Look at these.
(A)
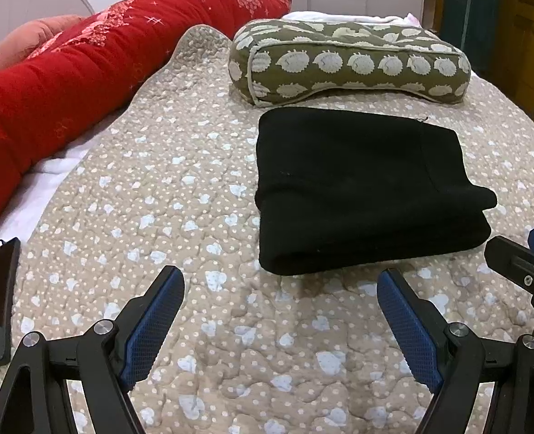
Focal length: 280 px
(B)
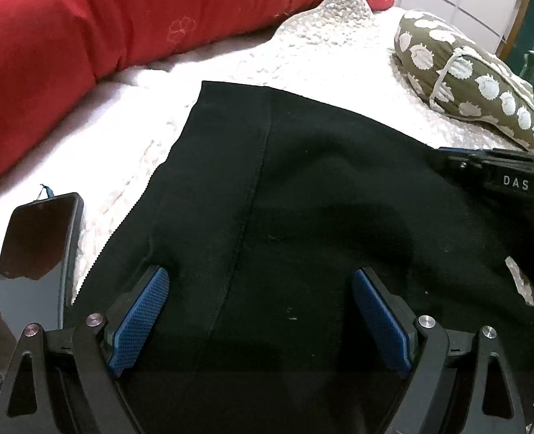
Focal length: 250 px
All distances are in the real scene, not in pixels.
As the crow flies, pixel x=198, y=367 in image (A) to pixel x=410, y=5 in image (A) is 2345 mm.
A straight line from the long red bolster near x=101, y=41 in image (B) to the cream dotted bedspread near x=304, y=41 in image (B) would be 261 mm long.
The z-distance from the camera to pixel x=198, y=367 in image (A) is 162 mm.
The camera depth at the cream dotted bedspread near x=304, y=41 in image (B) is 284 mm.
